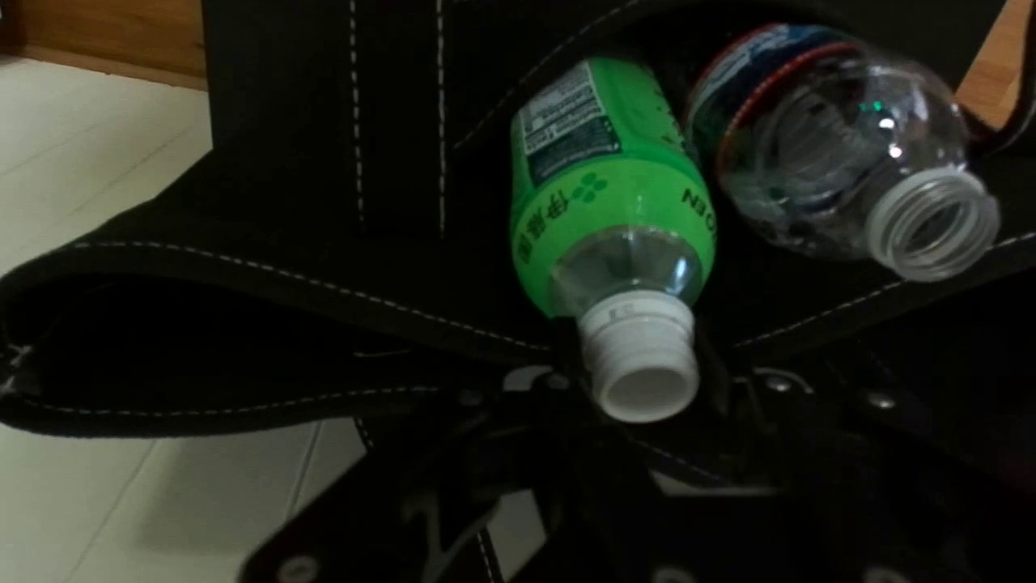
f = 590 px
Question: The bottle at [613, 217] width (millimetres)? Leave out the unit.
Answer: 62

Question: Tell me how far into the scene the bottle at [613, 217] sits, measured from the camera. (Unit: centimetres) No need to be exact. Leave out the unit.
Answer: 17

